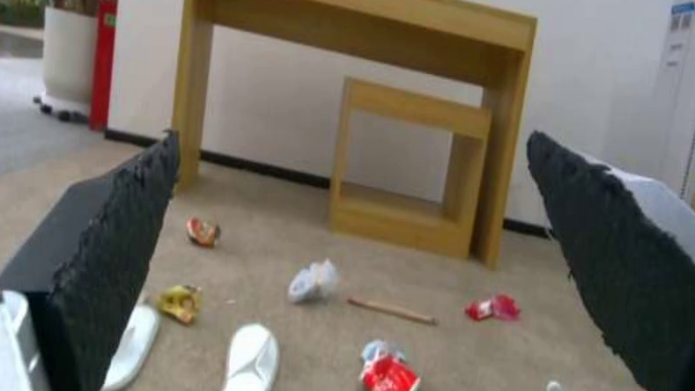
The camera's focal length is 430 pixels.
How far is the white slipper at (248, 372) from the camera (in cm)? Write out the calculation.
Real size ≈ 9.2 cm
Edges: (226, 367), (274, 378)
Apparent size = √((274 − 226)² + (378 − 367)²) = 49 px
Depth = focal length × real size ÷ apparent size = 430 × 9.2 ÷ 49 = 80.7 cm
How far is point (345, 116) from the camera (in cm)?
164.8
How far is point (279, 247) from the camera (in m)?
1.43
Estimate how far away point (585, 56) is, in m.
2.21
